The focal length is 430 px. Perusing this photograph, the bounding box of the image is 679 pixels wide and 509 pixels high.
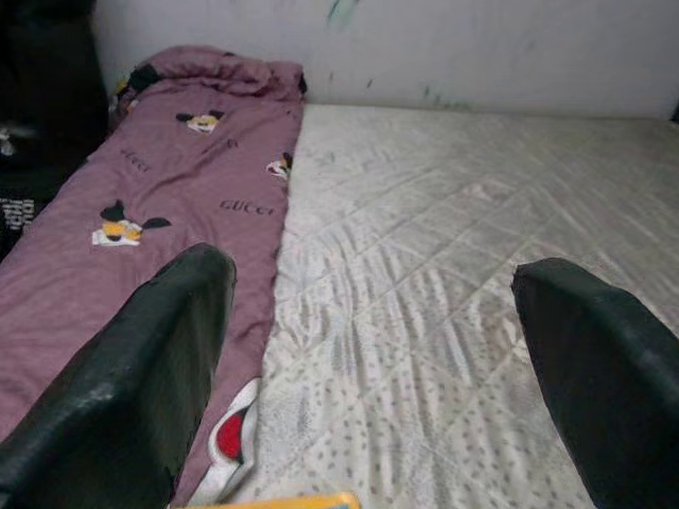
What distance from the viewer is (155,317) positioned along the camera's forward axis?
6.5 centimetres

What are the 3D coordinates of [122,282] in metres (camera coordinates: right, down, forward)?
(-0.311, 0.049, 0.615)

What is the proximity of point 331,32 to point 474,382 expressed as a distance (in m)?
1.08

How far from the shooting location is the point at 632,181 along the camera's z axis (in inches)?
41.64

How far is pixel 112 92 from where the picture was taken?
1258 millimetres

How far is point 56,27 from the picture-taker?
0.94 metres

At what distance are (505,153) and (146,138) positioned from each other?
2.921ft

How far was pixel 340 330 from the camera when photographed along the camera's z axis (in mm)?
594

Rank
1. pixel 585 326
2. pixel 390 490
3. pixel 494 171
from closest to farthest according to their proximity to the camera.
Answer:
pixel 585 326 → pixel 390 490 → pixel 494 171

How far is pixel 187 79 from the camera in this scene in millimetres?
1206

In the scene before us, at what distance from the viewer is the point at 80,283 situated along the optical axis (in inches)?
23.89

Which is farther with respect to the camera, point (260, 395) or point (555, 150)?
point (555, 150)

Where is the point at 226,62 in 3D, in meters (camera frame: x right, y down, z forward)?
(-0.318, -0.519, 1.200)

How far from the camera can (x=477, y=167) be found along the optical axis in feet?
3.45

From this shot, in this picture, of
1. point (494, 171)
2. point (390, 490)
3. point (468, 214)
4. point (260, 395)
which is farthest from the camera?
point (494, 171)

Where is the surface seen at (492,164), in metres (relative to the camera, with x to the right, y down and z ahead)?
(0.378, -0.208, 1.072)

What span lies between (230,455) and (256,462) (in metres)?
0.04

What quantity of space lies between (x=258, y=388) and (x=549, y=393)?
17.37 inches

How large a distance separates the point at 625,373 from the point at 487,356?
54.5cm

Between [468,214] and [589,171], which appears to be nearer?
[468,214]

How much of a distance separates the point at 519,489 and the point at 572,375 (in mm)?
440

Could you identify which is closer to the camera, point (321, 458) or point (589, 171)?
point (321, 458)

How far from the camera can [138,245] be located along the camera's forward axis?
687 millimetres
